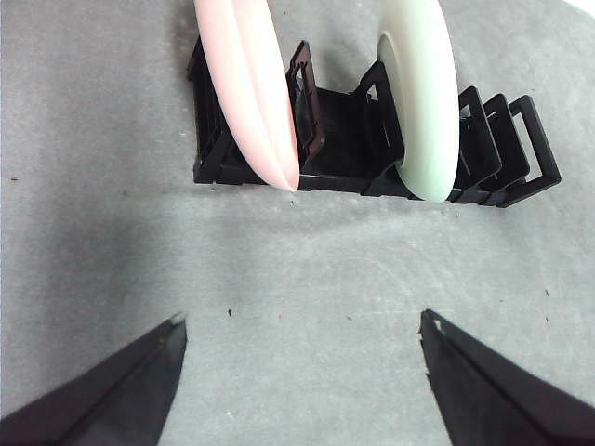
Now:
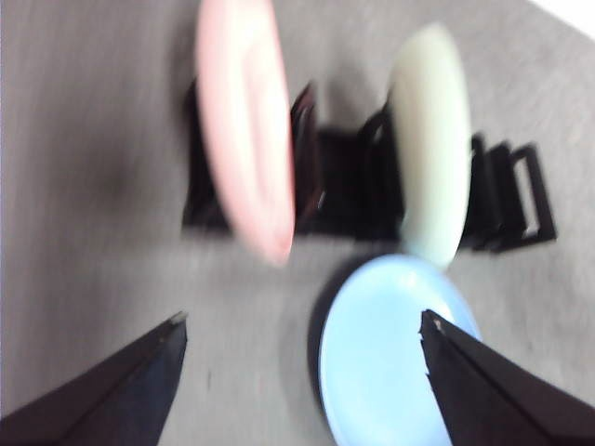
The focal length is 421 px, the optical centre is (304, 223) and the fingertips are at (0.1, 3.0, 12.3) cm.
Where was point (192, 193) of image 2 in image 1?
[202, 145]
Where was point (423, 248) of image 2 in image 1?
[422, 186]
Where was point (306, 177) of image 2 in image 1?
[307, 130]
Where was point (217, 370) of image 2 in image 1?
[236, 308]
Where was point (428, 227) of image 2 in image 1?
[424, 163]
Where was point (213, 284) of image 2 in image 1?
[228, 232]
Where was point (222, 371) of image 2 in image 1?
[242, 308]
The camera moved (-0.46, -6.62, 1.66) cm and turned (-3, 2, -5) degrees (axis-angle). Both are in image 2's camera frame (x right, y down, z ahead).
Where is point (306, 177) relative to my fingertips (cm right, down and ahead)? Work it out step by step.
Match in image 1: (307, 130)
Lens distortion: small
With the camera's turn undone = (307, 130) rotated by (3, -2, 5) degrees = (301, 107)
Disparity in y = 107 - 177 = -70 px
Pixels from centre = 107 - 223 = -116 px
Depth = (focal length × move down - pixels from centre × move ahead) / disparity = (421 × (-6.62) - (-116) × 1.66) / (-70) = (-2787.02 - (-192.56)) / (-70) = -2594.46 / (-70) = 37.1 cm
Right of the camera = (x - centre x) × depth / focal length = (306 - 304) × 37.1 / 421 = 0.2 cm
Down from the camera = (y - centre y) × depth / focal length = (177 - 223) × 37.1 / 421 = -4.1 cm
Offset = (right, down, depth) - fingertips = (0.2, -4.1, 37.1) - (0.1, 3.0, 12.3) = (0.1, -7.1, 24.8) cm
Between the fingers? no
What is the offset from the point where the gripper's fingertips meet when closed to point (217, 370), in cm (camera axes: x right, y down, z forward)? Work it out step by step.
Match in image 1: (236, 308)
Lens distortion: small
With the camera's turn undone = (236, 308) rotated by (3, -2, 5) degrees = (215, 279)
Disparity in y = 279 - 370 = -91 px
Pixels from centre = 279 - 223 = 56 px
Depth = (focal length × move down - pixels from centre × move ahead) / disparity = (421 × (-6.62) - 56 × 1.66) / (-91) = (-2787.02 - 92.96) / (-91) = -2879.98 / (-91) = 31.6 cm
Right of the camera = (x - centre x) × depth / focal length = (217 - 304) × 31.6 / 421 = -6.5 cm
Down from the camera = (y - centre y) × depth / focal length = (370 - 223) × 31.6 / 421 = 11.0 cm
Offset = (right, down, depth) - fingertips = (-6.5, 11.0, 31.6) - (0.1, 3.0, 12.3) = (-6.6, 8.0, 19.3) cm
Between the fingers? no
